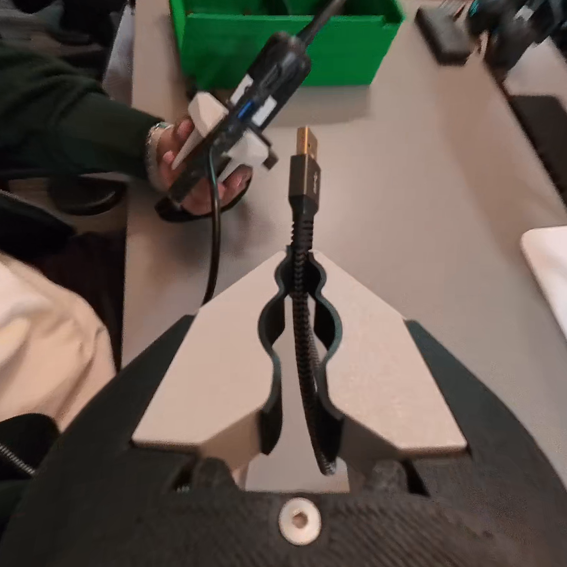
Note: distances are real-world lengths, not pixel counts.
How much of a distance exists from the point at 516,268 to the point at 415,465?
45.1 cm

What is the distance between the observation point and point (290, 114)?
0.489 m

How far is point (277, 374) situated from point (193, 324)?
2.9cm

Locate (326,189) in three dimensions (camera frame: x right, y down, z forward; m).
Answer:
(0.058, -0.120, 0.441)

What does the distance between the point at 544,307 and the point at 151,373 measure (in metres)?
0.468

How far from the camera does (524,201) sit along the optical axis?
465 millimetres

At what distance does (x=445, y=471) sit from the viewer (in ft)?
0.192

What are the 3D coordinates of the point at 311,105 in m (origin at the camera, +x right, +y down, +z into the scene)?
(0.043, -0.259, 0.501)

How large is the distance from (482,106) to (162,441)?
67.1cm

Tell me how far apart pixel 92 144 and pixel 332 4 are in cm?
27.0

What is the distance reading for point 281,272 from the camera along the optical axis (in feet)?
0.387

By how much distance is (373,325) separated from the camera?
0.298ft

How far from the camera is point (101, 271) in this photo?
44.8 cm

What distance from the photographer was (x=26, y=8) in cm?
91.6

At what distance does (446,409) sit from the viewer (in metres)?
0.069

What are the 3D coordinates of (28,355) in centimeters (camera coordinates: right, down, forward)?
(-23.1, 6.5, 33.1)

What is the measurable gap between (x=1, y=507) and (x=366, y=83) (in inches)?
25.23

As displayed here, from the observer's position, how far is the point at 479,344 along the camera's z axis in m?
0.371

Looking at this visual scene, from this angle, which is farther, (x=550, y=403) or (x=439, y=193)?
(x=439, y=193)
